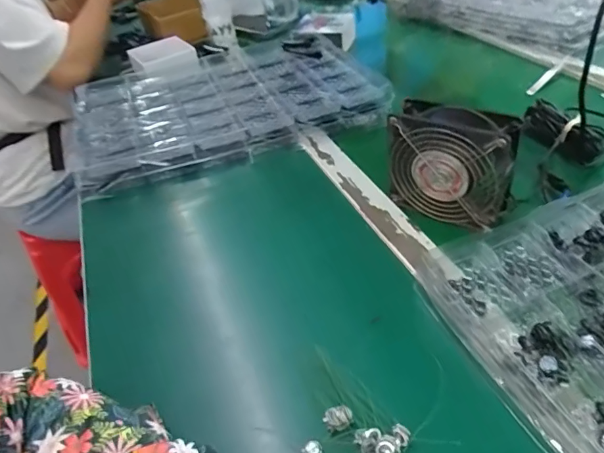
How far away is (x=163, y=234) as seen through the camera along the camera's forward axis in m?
0.645

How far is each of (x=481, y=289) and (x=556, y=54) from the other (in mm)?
617

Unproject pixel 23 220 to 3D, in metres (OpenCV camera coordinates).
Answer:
(-0.621, -0.014, 1.002)

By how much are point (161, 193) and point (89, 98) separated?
0.314m

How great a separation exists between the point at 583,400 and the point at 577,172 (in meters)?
0.379

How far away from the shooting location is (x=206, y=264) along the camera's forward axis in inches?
27.28

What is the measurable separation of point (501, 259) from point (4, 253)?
1.853 metres

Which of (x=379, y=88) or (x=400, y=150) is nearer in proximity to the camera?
(x=400, y=150)

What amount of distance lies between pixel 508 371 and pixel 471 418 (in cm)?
5.2

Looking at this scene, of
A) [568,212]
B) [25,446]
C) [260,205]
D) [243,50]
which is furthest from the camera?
[243,50]

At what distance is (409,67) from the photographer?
1.126 metres

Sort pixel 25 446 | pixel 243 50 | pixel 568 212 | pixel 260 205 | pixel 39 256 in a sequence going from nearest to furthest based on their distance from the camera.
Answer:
pixel 25 446, pixel 568 212, pixel 260 205, pixel 243 50, pixel 39 256

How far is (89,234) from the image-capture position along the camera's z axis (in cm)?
62.6

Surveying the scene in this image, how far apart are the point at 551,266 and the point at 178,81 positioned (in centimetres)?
64.6

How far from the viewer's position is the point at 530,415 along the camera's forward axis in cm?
32.4

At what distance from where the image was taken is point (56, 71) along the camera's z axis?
2.911 ft

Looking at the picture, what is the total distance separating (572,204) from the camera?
444mm

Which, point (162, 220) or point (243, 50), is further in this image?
point (243, 50)

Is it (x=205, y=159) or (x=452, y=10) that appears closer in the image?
(x=205, y=159)

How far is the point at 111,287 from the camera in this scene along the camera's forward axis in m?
0.681

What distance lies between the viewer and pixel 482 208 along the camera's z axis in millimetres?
454

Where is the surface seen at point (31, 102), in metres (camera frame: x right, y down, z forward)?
(-0.532, -0.244, 0.886)

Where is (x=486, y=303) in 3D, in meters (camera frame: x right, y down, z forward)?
(0.150, 0.063, 0.367)
